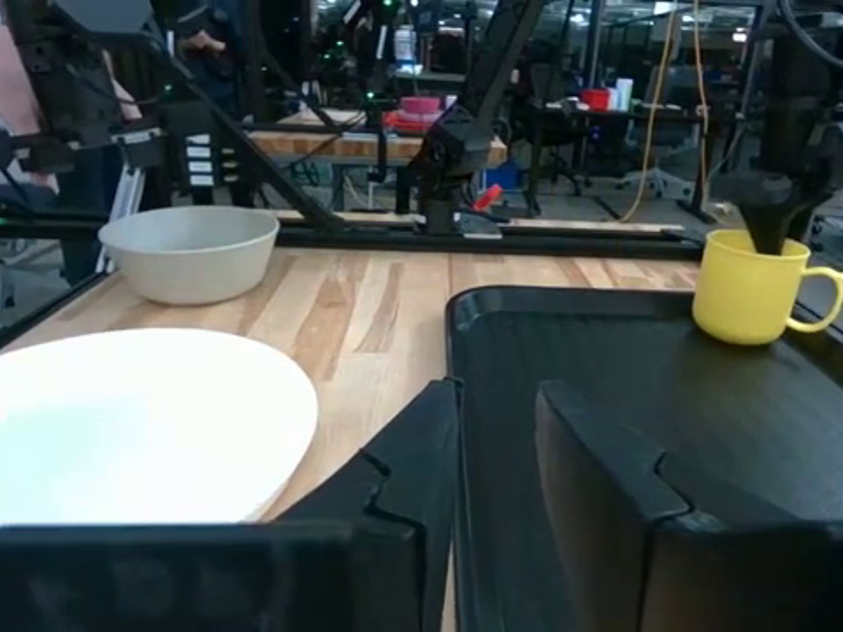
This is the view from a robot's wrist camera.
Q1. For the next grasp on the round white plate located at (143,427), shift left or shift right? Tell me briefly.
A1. From what I can see, left.

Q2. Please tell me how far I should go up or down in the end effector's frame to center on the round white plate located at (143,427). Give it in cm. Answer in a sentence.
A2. Shift 14.4 centimeters down.

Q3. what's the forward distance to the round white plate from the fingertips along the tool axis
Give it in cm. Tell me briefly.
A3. Still 22.8 centimeters.

